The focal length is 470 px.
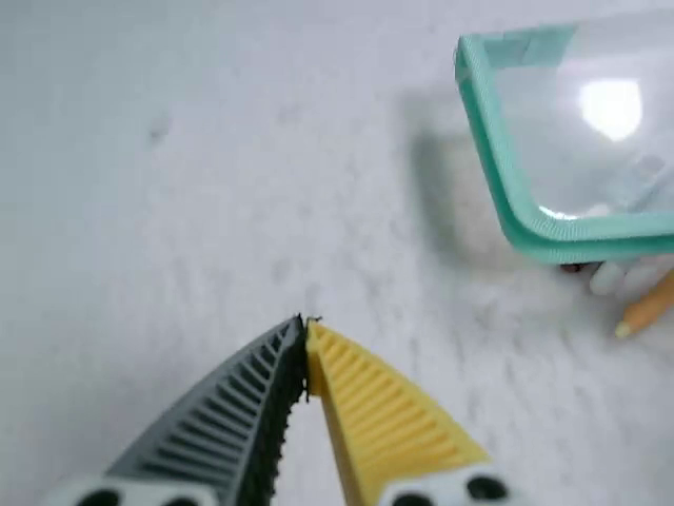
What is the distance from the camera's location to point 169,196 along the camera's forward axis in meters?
0.30

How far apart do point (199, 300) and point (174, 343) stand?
0.03 m

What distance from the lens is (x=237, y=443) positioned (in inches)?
3.42

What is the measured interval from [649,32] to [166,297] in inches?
13.48

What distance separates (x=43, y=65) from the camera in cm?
37.6

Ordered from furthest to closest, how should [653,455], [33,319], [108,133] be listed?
[108,133] → [33,319] → [653,455]

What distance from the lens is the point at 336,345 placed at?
121 mm

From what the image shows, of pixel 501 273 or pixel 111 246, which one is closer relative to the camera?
pixel 501 273

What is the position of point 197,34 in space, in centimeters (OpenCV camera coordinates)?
(-10.7, -16.8, 36.7)

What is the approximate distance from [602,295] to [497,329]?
0.176 ft

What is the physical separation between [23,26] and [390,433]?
1.560ft

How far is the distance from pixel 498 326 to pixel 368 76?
0.19 m

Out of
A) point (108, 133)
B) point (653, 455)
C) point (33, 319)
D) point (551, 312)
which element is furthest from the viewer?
point (108, 133)

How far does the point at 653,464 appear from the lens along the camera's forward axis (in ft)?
0.64

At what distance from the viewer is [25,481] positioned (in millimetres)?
228

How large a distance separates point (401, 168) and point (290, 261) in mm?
87

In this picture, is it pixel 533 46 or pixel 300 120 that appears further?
pixel 300 120

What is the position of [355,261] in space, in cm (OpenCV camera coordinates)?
(1.0, 0.5, 25.8)

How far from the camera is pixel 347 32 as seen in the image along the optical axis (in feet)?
1.13

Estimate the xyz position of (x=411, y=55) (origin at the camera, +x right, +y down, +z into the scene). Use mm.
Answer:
(50, -135, 325)

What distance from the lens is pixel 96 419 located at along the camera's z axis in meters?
0.24

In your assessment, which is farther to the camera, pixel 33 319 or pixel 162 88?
pixel 162 88

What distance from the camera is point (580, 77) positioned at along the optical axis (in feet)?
0.97
